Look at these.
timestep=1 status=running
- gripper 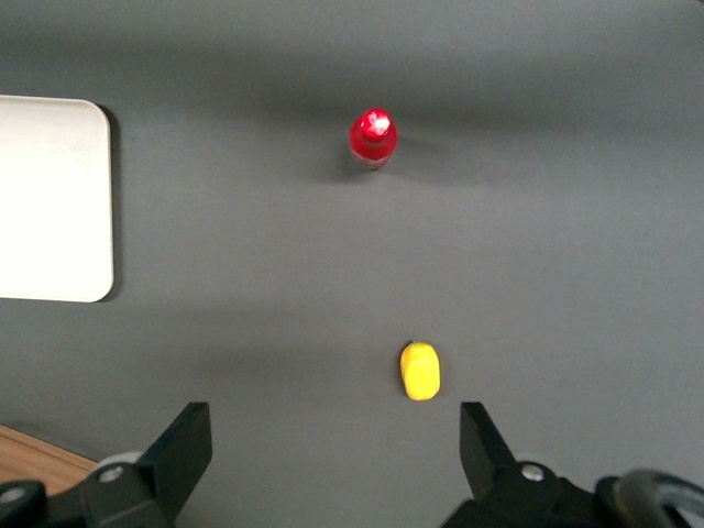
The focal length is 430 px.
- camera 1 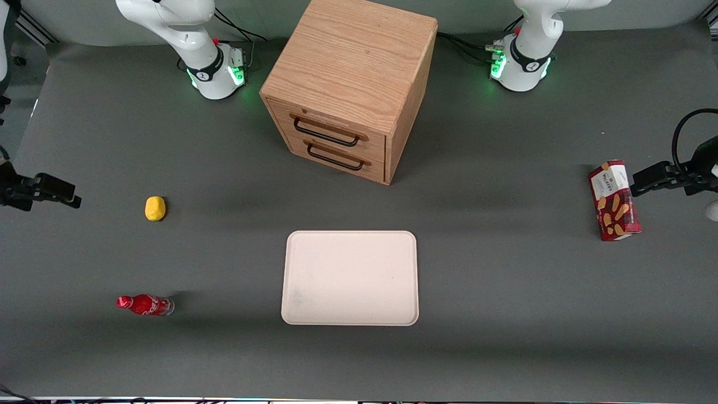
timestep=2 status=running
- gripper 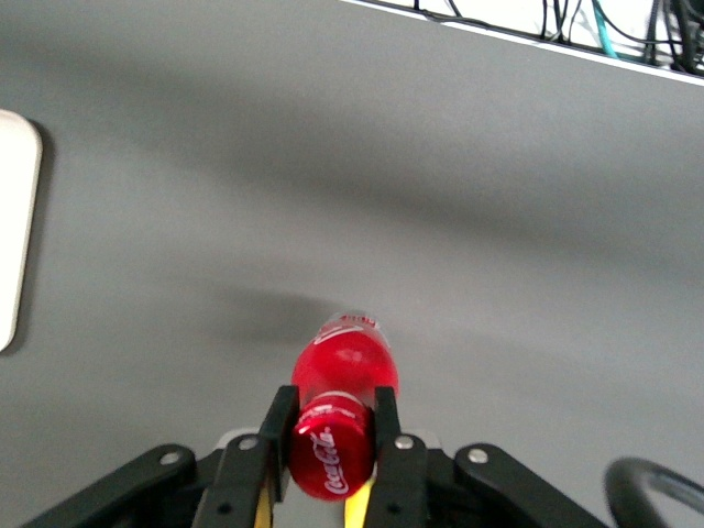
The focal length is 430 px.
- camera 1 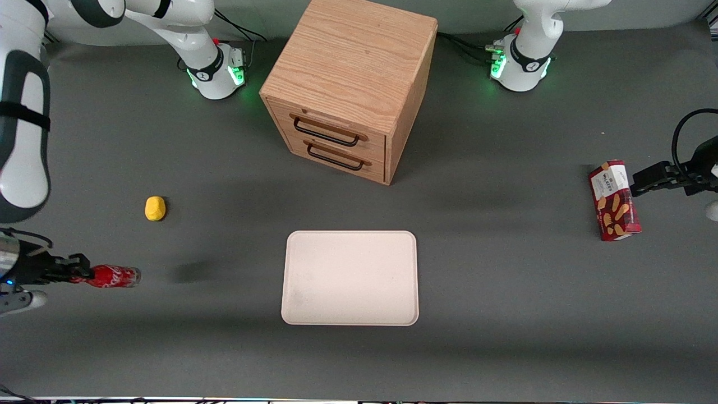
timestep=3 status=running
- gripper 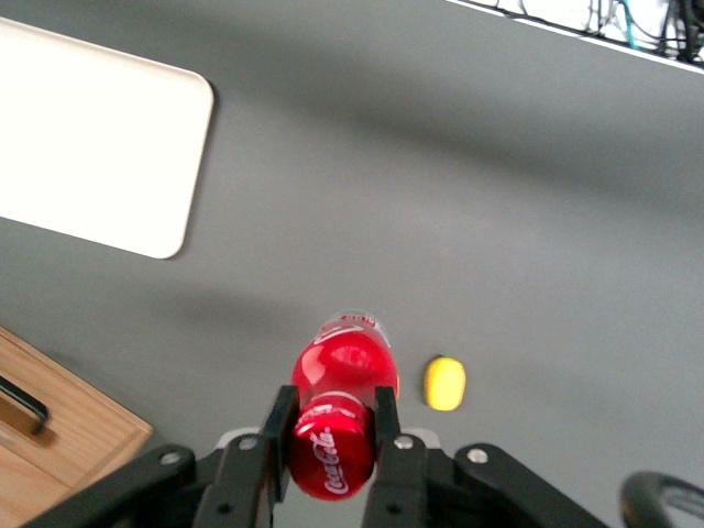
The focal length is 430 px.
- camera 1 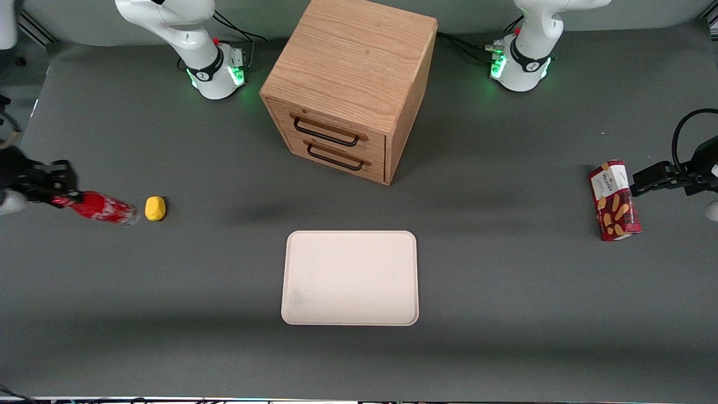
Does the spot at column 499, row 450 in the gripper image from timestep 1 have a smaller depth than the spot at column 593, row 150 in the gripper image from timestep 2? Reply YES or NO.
YES

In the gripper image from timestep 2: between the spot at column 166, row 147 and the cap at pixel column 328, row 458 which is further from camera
the spot at column 166, row 147

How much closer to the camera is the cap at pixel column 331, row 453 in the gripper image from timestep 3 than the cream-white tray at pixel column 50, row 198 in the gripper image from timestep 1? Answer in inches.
17.4 in

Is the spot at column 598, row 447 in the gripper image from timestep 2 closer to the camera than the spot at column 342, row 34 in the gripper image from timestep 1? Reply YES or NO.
YES

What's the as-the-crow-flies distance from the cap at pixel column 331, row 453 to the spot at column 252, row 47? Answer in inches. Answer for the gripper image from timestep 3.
23.5 in

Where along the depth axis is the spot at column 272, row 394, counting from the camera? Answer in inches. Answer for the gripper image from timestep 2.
18.4 in

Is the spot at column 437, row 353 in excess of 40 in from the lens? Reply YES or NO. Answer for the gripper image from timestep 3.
NO

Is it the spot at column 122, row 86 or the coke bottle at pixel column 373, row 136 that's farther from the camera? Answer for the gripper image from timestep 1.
the spot at column 122, row 86

